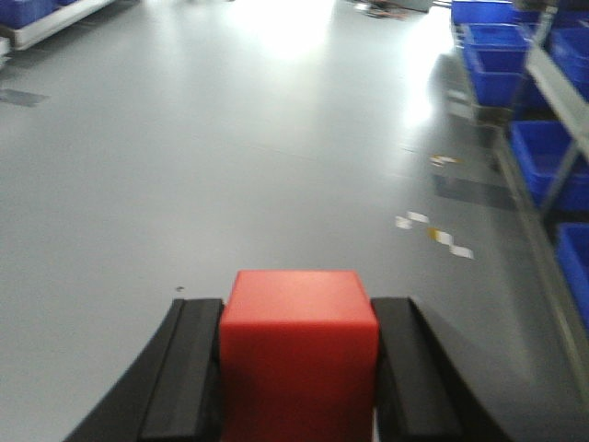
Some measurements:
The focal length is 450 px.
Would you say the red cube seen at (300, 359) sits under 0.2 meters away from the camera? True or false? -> true
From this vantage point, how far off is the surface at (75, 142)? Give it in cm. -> Roughly 198.7 centimeters from the viewpoint.
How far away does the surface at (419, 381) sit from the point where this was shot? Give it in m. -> I'd say 0.093 meters.
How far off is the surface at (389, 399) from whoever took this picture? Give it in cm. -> I'd estimate 9.4 centimeters.
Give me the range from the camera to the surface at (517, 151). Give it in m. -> Maybe 1.902 meters.
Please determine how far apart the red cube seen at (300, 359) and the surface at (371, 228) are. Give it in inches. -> roughly 65.2 inches
